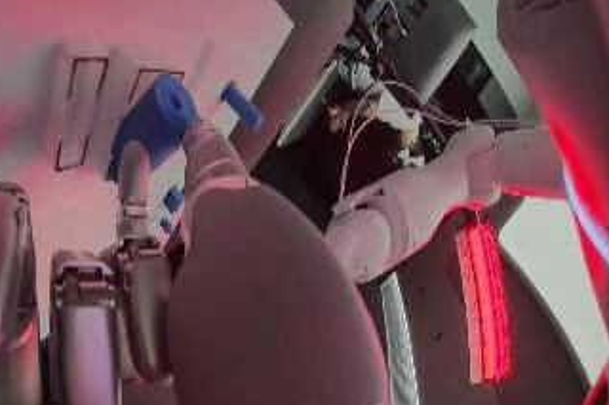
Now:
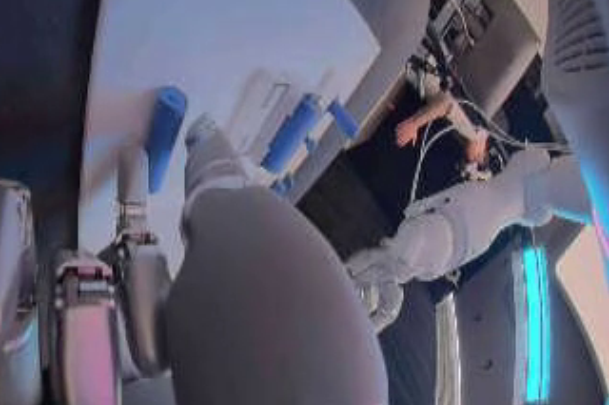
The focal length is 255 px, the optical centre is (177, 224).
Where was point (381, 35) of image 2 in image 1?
[293, 12]
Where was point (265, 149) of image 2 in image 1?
[107, 156]
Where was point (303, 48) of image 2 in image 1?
[141, 7]
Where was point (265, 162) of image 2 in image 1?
[111, 174]
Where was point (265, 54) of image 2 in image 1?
[58, 20]
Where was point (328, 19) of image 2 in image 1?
out of view
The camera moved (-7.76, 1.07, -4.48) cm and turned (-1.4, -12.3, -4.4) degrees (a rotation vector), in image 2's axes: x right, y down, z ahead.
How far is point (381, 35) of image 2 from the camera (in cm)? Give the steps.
Match in image 1: (293, 12)
Lens distortion: too large to triangulate
Estimated depth ≈ 22.8 cm
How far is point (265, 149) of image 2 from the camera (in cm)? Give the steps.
Match in image 1: (107, 156)
Lens distortion: too large to triangulate
Estimated depth ≈ 19.5 cm
